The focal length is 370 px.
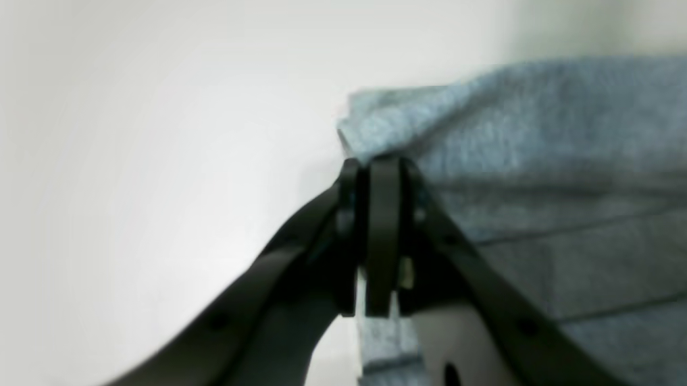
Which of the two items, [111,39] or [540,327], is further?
[111,39]

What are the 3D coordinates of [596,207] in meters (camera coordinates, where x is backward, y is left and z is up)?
(-0.147, -0.109, -0.006)

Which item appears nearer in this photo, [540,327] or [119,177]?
[540,327]

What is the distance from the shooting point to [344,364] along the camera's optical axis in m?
0.177

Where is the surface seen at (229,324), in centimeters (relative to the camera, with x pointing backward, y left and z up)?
(-6.4, 1.9, -2.2)

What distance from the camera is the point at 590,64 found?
14.3 centimetres

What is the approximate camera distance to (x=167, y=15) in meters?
0.186

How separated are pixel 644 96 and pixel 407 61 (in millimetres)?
104

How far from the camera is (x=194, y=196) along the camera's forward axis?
185mm

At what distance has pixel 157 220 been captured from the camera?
7.34 inches

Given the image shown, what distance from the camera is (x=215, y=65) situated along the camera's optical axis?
0.184 m

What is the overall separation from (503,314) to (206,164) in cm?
15.8

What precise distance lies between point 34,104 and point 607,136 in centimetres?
26.3

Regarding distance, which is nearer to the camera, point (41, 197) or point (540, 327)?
point (540, 327)

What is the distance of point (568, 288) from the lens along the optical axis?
0.147m

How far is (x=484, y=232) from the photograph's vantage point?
0.488ft

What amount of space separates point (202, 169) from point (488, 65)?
0.146 metres

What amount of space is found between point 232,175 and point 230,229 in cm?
2.6

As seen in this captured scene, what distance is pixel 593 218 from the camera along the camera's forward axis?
5.85 inches

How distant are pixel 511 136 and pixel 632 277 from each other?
0.273 feet

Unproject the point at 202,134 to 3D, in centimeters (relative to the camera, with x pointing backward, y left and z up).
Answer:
(-18.4, 6.7, 2.8)
